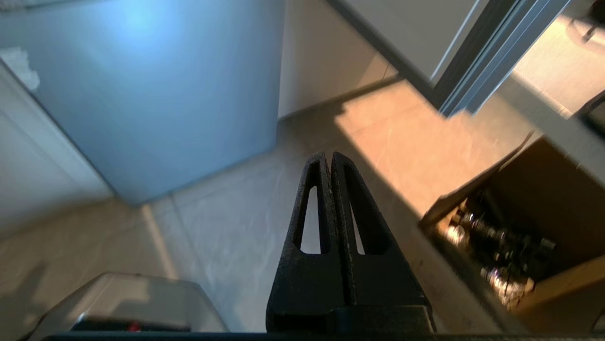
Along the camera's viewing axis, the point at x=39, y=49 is fifty-nine centimetres out.
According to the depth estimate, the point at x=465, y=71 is forty centimetres from the camera.
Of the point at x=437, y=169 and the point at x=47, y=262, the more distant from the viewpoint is the point at x=437, y=169.
